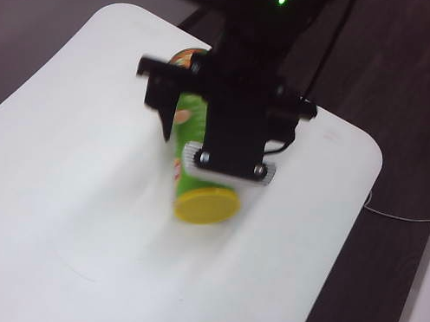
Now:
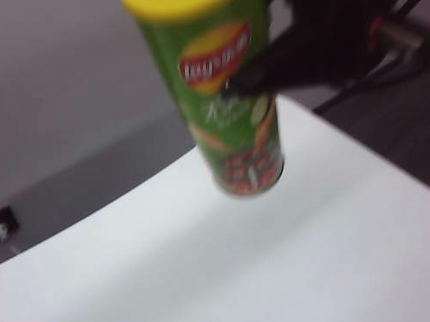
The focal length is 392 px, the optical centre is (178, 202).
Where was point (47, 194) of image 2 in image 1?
out of view
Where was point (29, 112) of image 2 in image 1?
out of view
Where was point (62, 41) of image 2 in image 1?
out of view
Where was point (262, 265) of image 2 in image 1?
[127, 205]
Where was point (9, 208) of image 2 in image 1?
out of view
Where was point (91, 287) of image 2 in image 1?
out of view
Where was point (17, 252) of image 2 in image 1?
out of view
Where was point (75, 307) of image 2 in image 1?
out of view
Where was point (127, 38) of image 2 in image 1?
out of view
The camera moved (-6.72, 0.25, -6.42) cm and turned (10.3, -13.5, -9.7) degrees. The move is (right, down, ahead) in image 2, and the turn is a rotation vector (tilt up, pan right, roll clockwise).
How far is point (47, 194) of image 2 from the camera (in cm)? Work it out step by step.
Same point in image 1: out of view, so can't triangulate
Estimated depth ~ 95.5 cm
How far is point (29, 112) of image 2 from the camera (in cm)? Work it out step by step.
Same point in image 1: out of view, so can't triangulate
Estimated depth ~ 77.8 cm
